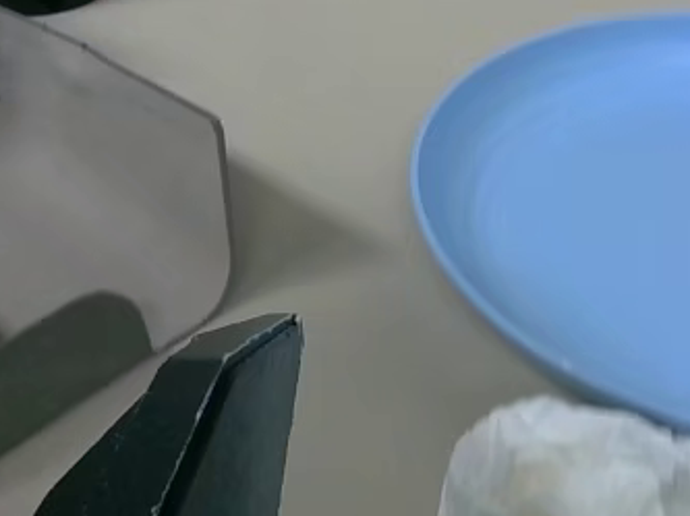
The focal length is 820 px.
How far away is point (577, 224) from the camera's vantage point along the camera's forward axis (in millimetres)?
224

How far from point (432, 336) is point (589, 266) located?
47 mm

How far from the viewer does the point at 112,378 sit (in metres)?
0.202

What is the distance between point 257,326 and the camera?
3.82 inches

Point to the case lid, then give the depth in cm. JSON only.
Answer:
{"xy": [88, 173], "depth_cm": 27.2}

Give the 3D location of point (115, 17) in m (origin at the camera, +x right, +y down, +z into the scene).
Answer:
(-0.100, -0.106, 0.369)

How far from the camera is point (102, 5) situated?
38.0 cm

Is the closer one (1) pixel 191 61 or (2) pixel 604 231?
(2) pixel 604 231

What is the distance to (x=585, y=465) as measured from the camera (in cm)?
13.7

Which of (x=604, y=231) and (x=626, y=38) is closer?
(x=604, y=231)

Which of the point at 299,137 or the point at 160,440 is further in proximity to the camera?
the point at 299,137

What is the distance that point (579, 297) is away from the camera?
0.202 meters

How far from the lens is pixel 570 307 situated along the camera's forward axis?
0.652ft

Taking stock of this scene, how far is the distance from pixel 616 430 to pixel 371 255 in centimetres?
10.0

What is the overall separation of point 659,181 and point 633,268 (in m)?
0.042

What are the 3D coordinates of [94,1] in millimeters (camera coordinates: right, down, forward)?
(-114, -118, 386)

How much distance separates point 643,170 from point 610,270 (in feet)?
0.162

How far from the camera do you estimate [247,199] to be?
25.2 cm
